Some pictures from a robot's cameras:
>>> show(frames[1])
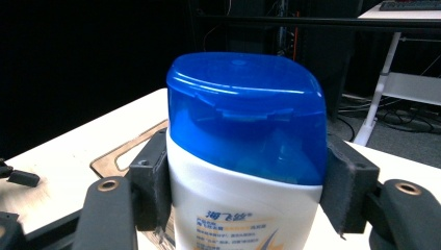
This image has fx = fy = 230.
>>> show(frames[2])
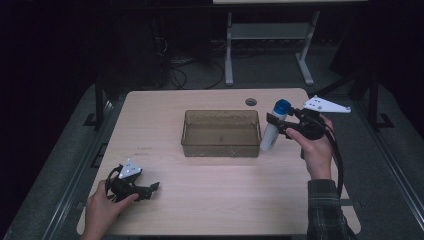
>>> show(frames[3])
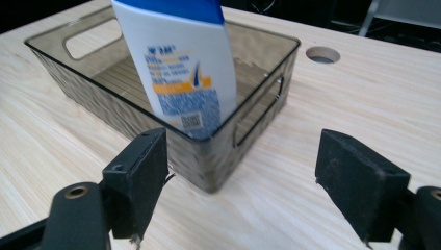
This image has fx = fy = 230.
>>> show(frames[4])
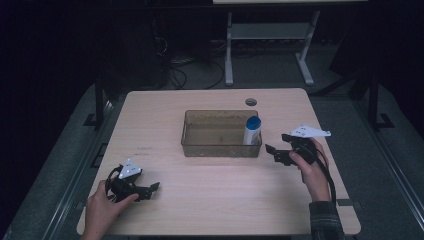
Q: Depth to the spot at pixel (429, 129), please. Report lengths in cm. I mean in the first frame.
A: About 147.3 cm
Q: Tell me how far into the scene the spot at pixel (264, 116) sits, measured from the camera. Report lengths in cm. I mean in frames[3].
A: About 22.0 cm
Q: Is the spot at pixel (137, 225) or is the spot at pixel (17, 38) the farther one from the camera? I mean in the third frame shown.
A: The spot at pixel (17, 38)
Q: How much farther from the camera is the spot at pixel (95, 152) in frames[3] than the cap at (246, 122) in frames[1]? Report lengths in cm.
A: 17.7 cm
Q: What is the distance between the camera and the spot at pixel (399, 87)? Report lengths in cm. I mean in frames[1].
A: About 132.9 cm
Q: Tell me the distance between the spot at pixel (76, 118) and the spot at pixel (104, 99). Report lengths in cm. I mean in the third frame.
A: About 10.4 cm
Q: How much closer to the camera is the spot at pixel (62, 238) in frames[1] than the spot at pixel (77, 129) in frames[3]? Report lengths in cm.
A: 19.9 cm
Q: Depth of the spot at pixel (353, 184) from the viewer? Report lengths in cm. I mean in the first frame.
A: About 6.8 cm
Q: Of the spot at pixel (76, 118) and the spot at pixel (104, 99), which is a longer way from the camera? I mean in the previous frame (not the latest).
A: The spot at pixel (76, 118)
